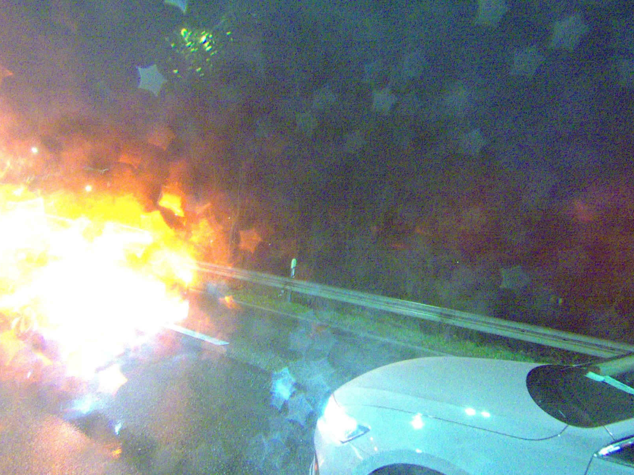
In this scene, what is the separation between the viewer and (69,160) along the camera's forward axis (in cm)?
3383

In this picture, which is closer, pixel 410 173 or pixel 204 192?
pixel 410 173

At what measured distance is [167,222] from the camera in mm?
18156

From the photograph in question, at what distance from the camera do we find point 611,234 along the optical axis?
12.9 m

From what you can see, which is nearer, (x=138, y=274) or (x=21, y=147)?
(x=138, y=274)

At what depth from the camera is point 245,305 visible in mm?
9834

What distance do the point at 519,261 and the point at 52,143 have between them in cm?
4446

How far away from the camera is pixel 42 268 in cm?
429

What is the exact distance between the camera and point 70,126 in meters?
33.9

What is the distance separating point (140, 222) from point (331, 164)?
11529mm

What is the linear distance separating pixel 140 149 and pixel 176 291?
36350mm

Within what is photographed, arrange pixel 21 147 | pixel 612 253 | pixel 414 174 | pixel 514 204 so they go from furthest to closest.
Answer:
1. pixel 21 147
2. pixel 514 204
3. pixel 414 174
4. pixel 612 253

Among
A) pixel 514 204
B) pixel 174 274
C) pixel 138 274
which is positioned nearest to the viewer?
pixel 138 274

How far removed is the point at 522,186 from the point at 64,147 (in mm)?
36901

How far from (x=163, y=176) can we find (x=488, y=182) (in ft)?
61.9

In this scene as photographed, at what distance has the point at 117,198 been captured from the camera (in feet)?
73.9

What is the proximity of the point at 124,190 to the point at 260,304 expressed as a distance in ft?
52.4

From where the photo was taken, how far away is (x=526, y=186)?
1028 inches

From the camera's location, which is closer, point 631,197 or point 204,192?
point 631,197

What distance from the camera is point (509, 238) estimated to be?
2444 centimetres

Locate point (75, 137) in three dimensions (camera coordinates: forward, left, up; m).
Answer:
(32.26, 19.95, 7.91)

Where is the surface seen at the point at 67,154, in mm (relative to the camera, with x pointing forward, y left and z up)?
(33632, 21558, 6930)

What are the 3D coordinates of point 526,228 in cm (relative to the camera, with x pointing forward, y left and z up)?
(2410, -1278, 52)
